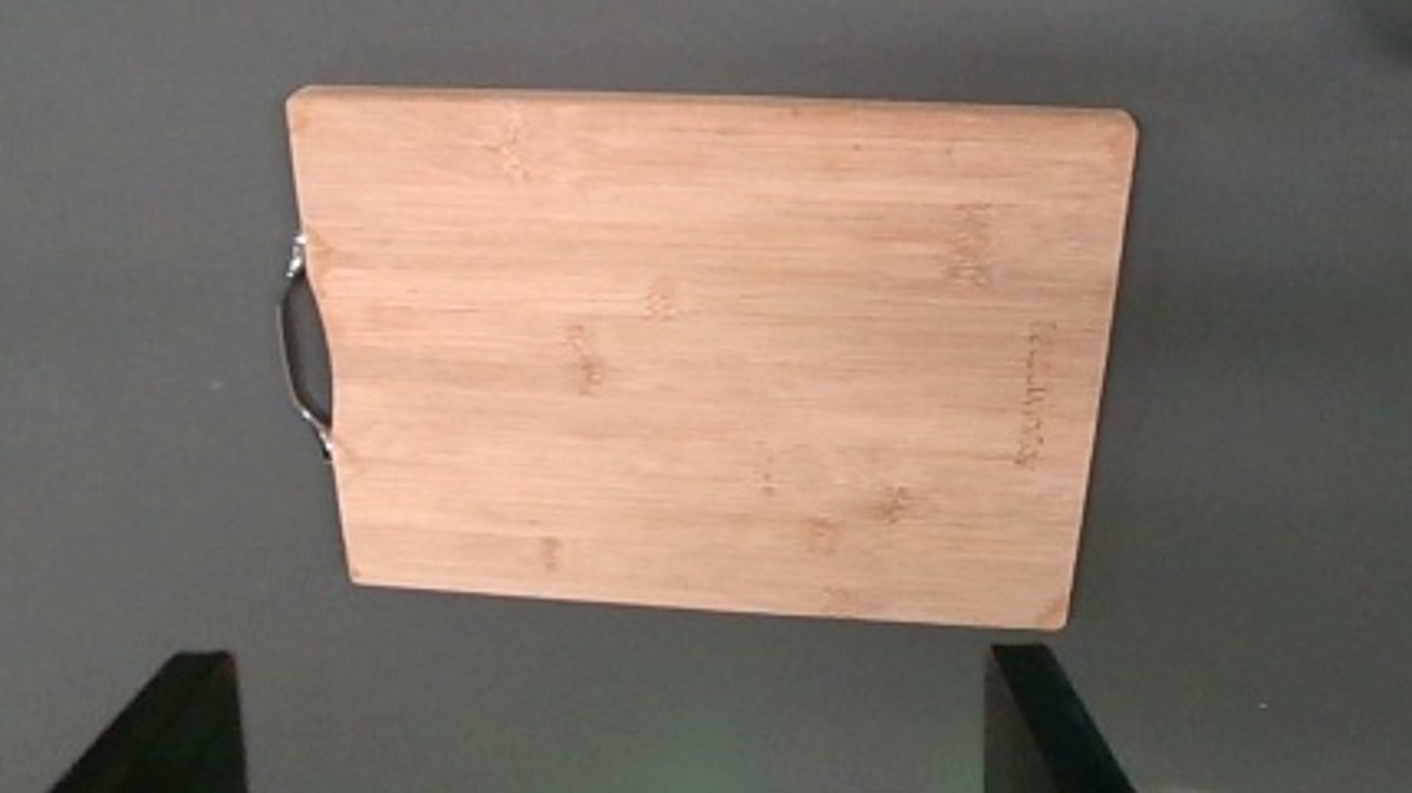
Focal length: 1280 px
width of the bamboo cutting board at (x=712, y=353) in scene (inches)	12.9
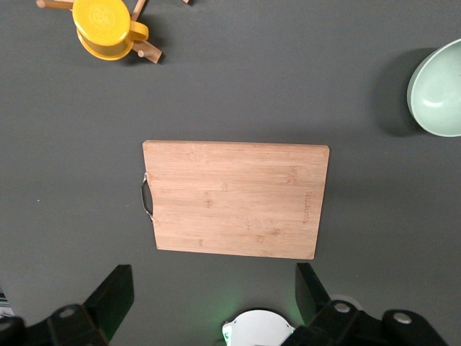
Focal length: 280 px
width of the board at (x=237, y=200) in scene (inches)	12.9
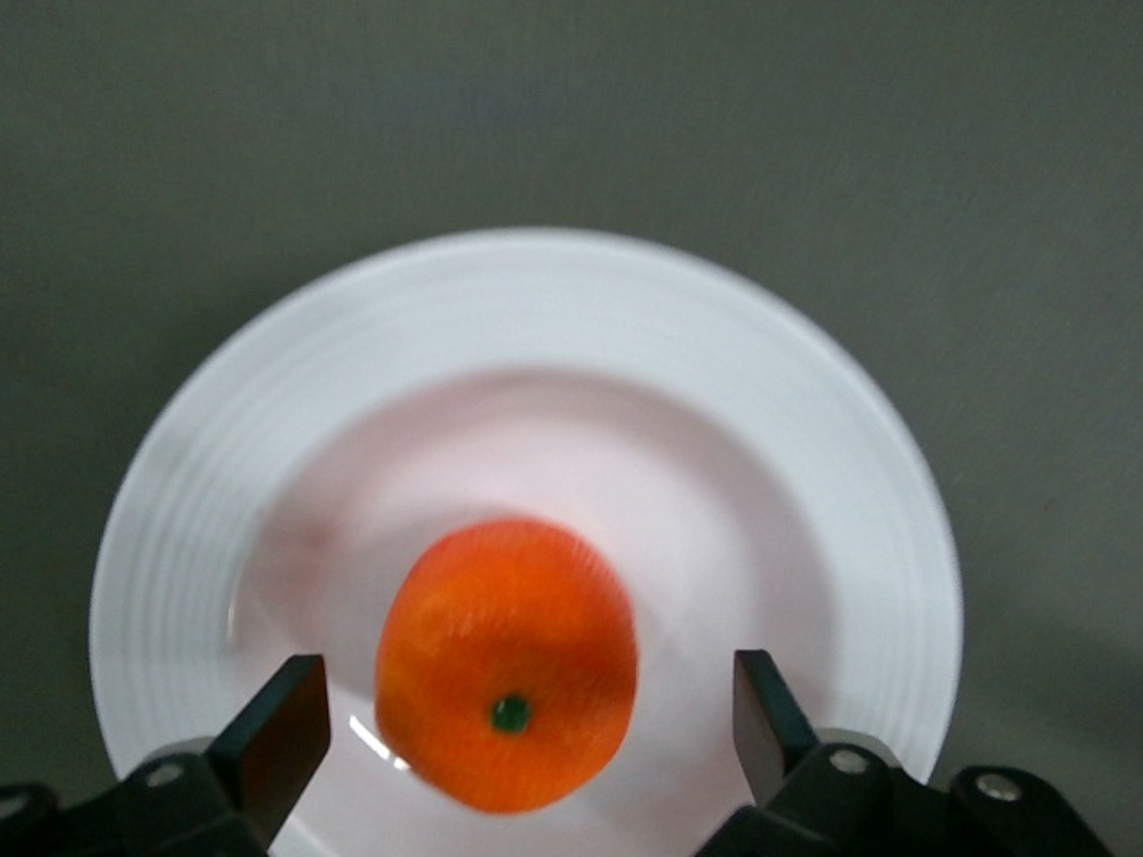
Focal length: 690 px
width of the orange at (x=511, y=665) in scene (inches)	2.4
